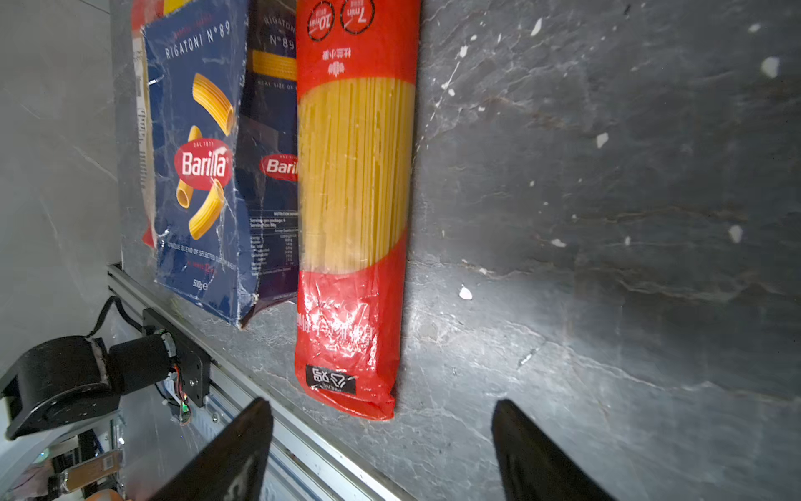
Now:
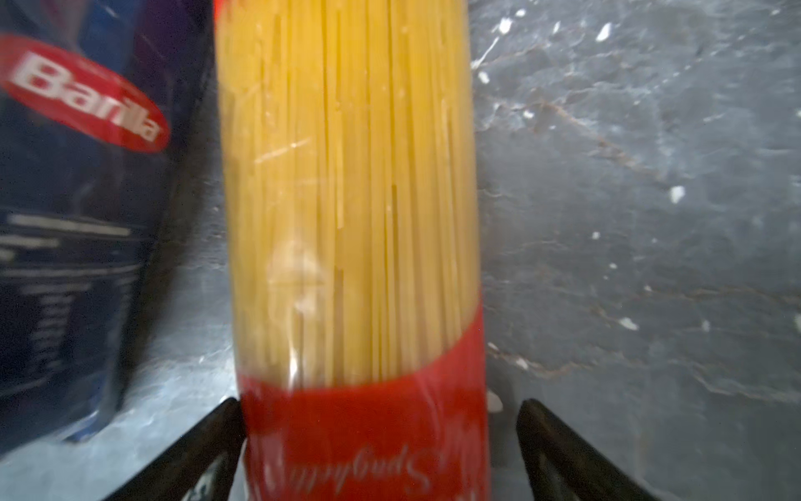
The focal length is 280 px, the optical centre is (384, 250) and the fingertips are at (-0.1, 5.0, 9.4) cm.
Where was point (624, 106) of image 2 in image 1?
[554, 81]
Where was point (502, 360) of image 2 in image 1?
[470, 269]
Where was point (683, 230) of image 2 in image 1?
[607, 168]
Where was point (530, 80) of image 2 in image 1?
[481, 84]
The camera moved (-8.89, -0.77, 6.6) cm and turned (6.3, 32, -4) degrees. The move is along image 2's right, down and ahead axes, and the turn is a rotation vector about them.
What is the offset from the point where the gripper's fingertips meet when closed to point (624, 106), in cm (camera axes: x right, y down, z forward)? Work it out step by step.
In image 1: (554, 81)
Lens distortion: small
Corrected for the turn = (554, 81) rotated by (-6.3, -32, 4) degrees = (385, 147)
Shift in x = 385 - 624 = -239 px
Pixels from centre = 385 - 384 = 1 px
Depth = (focal length * move right - pixels from centre * move ahead) / shift = (280 * (-8.89) - 1 * 6.6) / (-239) = (-2489.2 - 6.6) / (-239) = -2495.8 / (-239) = 10.4 cm
Right of the camera ~ 8.9 cm
Down from the camera ~ -5.1 cm
From the fingertips = (right, down, depth) - fingertips = (8.9, -5.1, 10.4) - (-0.1, 5.0, 9.4) = (9.0, -10.1, 1.0) cm
Is that point where the fingertips would close? no
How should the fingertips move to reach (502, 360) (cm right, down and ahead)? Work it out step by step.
In image 1: (470, 269)
Lens distortion: small
Corrected for the turn = (470, 269) rotated by (-6.3, -32, 4) degrees = (307, 301)
Shift in x = 307 - 502 = -195 px
Pixels from centre = 307 - 384 = -77 px
Depth = (focal length * move right - pixels from centre * move ahead) / shift = (280 * (-8.89) - (-77) * 6.6) / (-195) = (-2489.2 - (-508.2)) / (-195) = -1981 / (-195) = 10.2 cm
Right of the camera ~ 4.3 cm
Down from the camera ~ 3.8 cm
From the fingertips = (right, down, depth) - fingertips = (4.3, 3.8, 10.2) - (-0.1, 5.0, 9.4) = (4.4, -1.2, 0.8) cm
Is that point where the fingertips would close? maybe
